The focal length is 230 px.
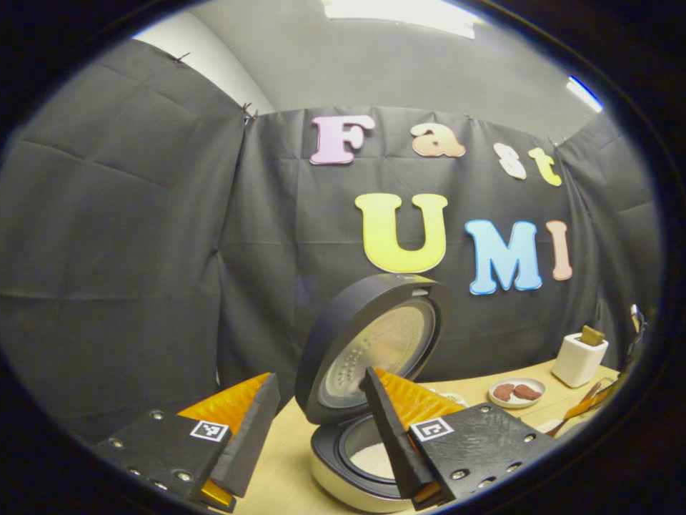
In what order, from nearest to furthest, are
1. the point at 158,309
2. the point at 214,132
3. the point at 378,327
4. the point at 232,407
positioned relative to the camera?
the point at 232,407, the point at 378,327, the point at 158,309, the point at 214,132

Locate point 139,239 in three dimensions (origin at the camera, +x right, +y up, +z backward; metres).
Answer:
(-0.597, 0.066, -0.475)

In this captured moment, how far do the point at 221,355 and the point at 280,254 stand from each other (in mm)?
520

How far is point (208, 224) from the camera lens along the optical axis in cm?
76.5

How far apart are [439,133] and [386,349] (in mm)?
1153

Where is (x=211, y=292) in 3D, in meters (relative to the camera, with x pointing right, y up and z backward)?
(-0.489, -0.150, -0.741)

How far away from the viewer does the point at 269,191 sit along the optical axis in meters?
0.90

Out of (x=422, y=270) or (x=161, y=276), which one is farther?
(x=422, y=270)

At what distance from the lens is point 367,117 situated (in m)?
0.99

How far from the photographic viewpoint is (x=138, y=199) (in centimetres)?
46.6

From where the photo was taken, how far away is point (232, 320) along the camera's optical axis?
76.0cm

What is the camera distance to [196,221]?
27.96 inches

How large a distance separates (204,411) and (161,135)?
0.94 meters

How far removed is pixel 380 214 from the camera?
82.9 cm

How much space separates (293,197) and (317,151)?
297 mm

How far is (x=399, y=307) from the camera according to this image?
268 millimetres

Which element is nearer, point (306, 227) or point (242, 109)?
point (306, 227)

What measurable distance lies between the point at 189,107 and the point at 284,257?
2.949ft

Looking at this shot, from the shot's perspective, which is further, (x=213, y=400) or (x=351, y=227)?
(x=351, y=227)

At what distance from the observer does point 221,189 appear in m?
0.84

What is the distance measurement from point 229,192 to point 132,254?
56.2 cm

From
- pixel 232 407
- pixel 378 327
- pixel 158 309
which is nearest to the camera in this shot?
pixel 232 407

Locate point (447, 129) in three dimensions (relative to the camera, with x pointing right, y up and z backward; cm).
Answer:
(57.2, 76.1, -93.5)
